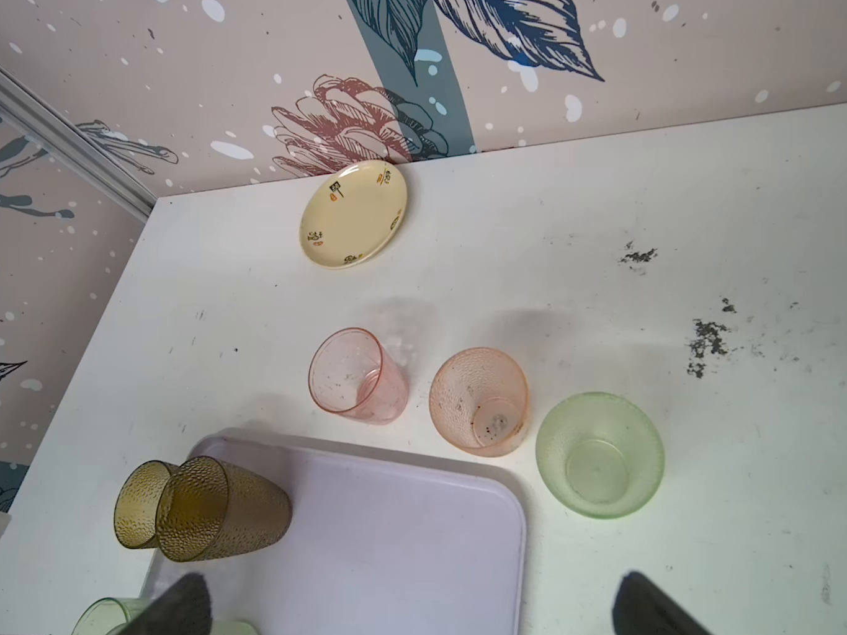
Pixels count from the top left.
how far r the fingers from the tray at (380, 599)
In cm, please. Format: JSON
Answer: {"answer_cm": 29.4}
